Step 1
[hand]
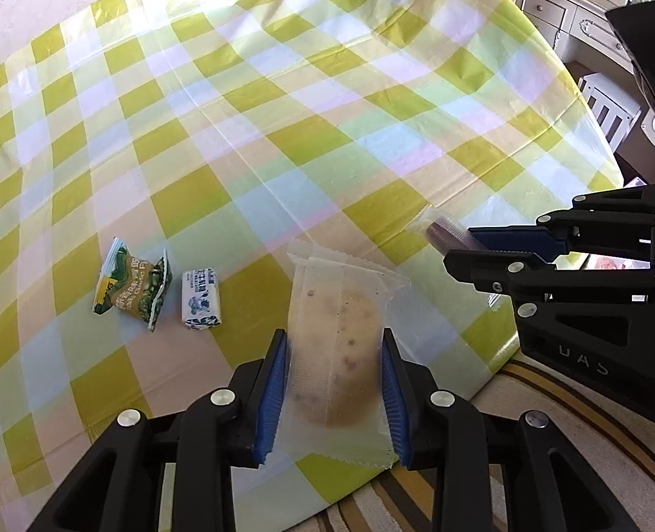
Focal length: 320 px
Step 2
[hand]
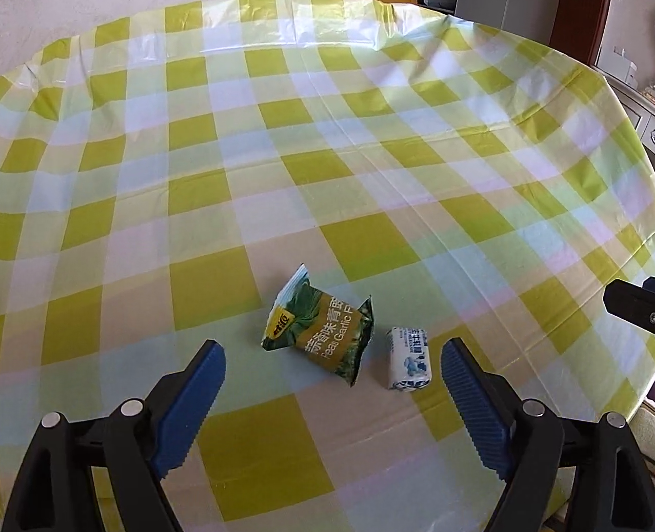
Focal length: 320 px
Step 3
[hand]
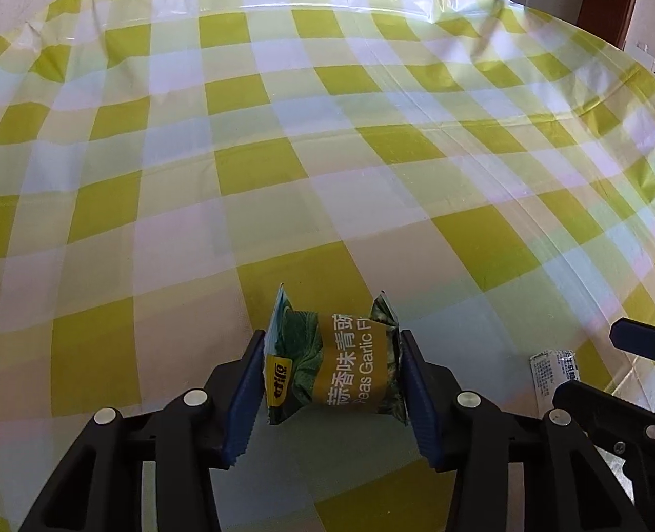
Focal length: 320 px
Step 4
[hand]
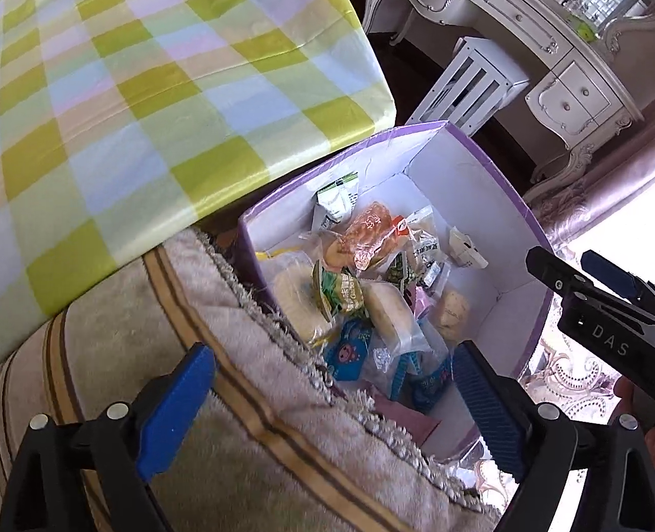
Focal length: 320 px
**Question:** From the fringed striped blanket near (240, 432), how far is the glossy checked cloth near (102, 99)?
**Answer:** 247 mm

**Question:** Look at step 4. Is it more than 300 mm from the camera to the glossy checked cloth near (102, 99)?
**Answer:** nope

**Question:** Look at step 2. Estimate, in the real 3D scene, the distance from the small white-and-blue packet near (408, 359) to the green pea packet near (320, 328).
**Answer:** 49 mm

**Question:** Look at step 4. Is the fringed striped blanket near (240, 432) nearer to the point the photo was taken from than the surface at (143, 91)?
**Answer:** yep

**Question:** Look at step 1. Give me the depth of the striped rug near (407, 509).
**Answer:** 108 mm

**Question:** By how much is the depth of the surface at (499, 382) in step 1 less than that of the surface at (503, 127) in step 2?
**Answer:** 212 mm

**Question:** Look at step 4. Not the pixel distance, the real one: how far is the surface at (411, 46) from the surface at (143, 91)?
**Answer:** 1845 mm

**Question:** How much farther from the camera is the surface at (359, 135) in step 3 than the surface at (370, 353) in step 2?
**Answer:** 61 mm

